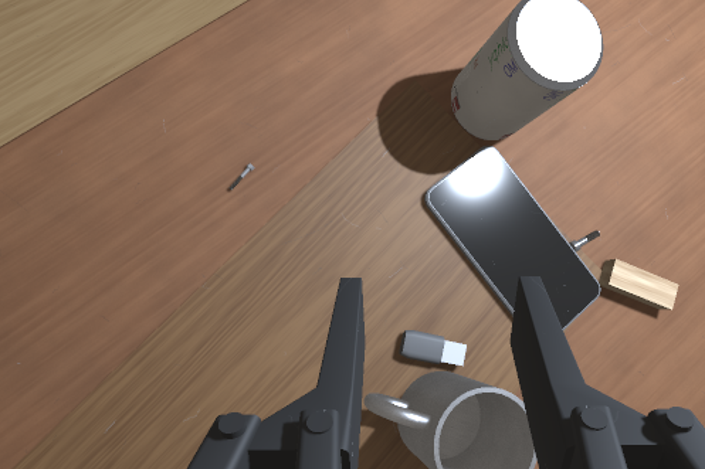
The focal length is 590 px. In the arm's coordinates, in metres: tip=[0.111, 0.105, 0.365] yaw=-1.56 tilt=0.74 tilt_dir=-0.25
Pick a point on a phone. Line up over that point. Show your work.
Phone: pixel (509, 234)
Going straight down, the gripper lands at: (321, 309)
Gap right in the image ≈ 0.147 m
Gap up in the image ≈ 0.057 m
Image right, in the arm's axes = (cos(yaw), sin(yaw)) = (cos(-1.56), sin(-1.56)) = (0.011, -1.000)
Image up, in the arm's axes = (-sin(yaw), cos(yaw)) = (1.000, 0.011)
Move = gap right × image right + gap up × image up = 0.147 × (0.011, -1.000) + 0.057 × (1.000, 0.011) = (0.059, -0.146) m
Target = tip + move = (0.111, 0.105) + (0.059, -0.146) = (0.170, -0.041) m
Length of the move = √(0.059² + (-0.146)²) = 0.157 m
Lined up already (within 0.02 m)? 0.157 ≥ 0.02, so no
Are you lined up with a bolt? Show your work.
Bolt: pixel (241, 176)
Going straight down, the gripper lands at: (321, 309)
Gap right in the image ≈ -0.059 m
Gap up in the image ≈ 0.098 m
Image right, in the arm's axes = (cos(yaw), sin(yaw)) = (cos(-1.56), sin(-1.56)) = (0.011, -1.000)
Image up, in the arm's axes = (-sin(yaw), cos(yaw)) = (1.000, 0.011)
Move = gap right × image right + gap up × image up = -0.059 × (0.011, -1.000) + 0.098 × (1.000, 0.011) = (0.097, 0.060) m
Target = tip + move = (0.111, 0.105) + (0.097, 0.060) = (0.208, 0.165) m
Length of the move = √(0.097² + 0.060²) = 0.114 m
Lined up (within 0.02 m)? 0.114 ≥ 0.02, so no
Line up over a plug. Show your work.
Plug: pixel (431, 349)
Going straight down, the gripper lands at: (321, 309)
Gap right in the image ≈ 0.080 m
Gap up in the image ≈ -0.030 m
Image right, in the arm's axes = (cos(yaw), sin(yaw)) = (cos(-1.56), sin(-1.56)) = (0.011, -1.000)
Image up, in the arm's axes = (-sin(yaw), cos(yaw)) = (1.000, 0.011)
Move = gap right × image right + gap up × image up = 0.080 × (0.011, -1.000) + (-0.030) × (1.000, 0.011) = (-0.029, -0.080) m
Target = tip + move = (0.111, 0.105) + (-0.029, -0.080) = (0.082, 0.025) m
Length of the move = √((-0.029)² + (-0.080)²) = 0.085 m
Lined up already (within 0.02 m)? 0.085 ≥ 0.02, so no
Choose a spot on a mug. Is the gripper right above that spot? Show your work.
Mug: pixel (468, 437)
Going straight down, the gripper lands at: (321, 309)
Gap right in the image ≈ 0.110 m
Gap up in the image ≈ -0.097 m
Image right, in the arm's axes = (cos(yaw), sin(yaw)) = (cos(-1.56), sin(-1.56)) = (0.011, -1.000)
Image up, in the arm's axes = (-sin(yaw), cos(yaw)) = (1.000, 0.011)
Move = gap right × image right + gap up × image up = 0.110 × (0.011, -1.000) + (-0.097) × (1.000, 0.011) = (-0.096, -0.111) m
Target = tip + move = (0.111, 0.105) + (-0.096, -0.111) = (0.015, -0.006) m
Length of the move = √((-0.096)² + (-0.111)²) = 0.147 m
Lined up (within 0.02 m)? 0.147 ≥ 0.02, so no
